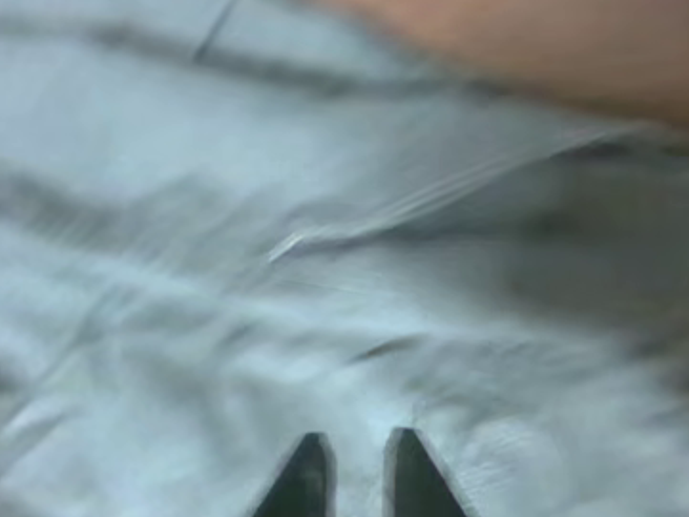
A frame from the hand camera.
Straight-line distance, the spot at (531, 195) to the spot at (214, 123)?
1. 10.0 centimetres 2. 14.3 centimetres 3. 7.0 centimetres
2.
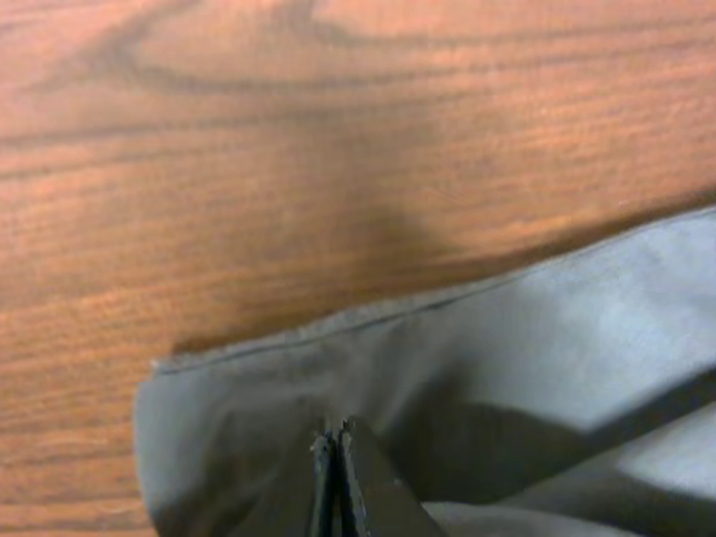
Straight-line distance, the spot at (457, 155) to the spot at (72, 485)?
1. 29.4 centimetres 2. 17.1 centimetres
2.
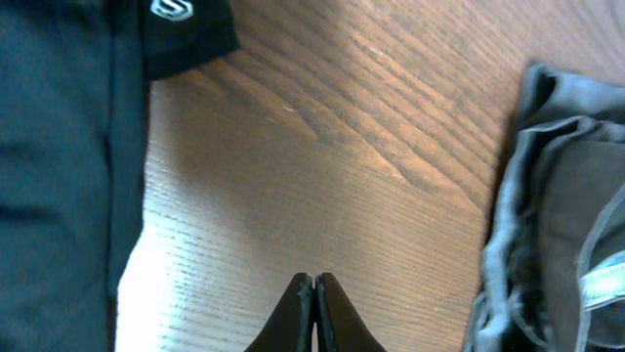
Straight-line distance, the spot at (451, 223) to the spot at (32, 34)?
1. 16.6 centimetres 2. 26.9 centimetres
2.
